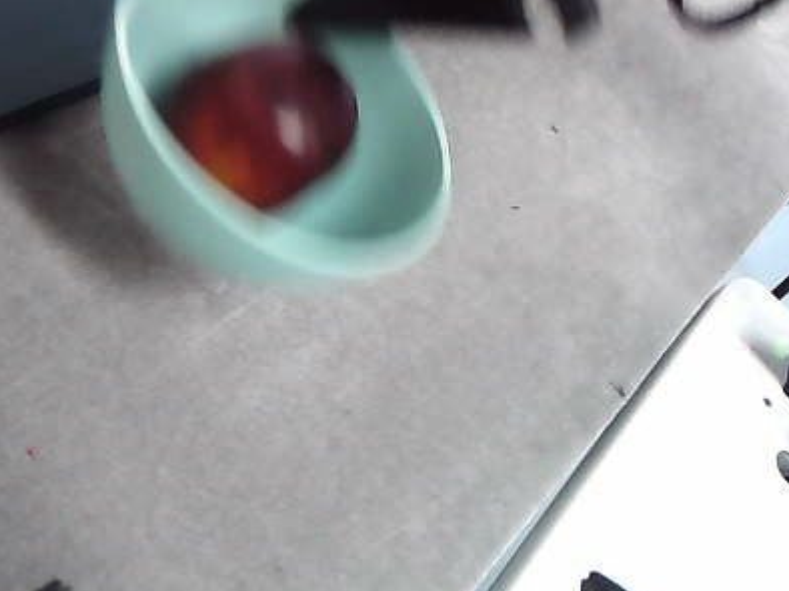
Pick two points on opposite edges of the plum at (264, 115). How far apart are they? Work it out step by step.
True size ≈ 5.2 cm
Opposite edges: (221, 57), (313, 180)
Size in pixels = √((313 - 221)² + (180 - 57)²) = 154 px
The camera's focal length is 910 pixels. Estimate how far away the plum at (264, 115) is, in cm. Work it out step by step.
Distance = focal length · true size / size in pixels = 910 · 5.2 / 154 = 30.7 cm
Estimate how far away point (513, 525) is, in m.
0.384
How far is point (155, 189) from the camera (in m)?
0.286
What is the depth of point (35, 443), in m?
0.309
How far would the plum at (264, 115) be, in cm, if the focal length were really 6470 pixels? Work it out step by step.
Distance = focal length · true size / size in pixels = 6470 · 5.2 / 154 = 218.5 cm
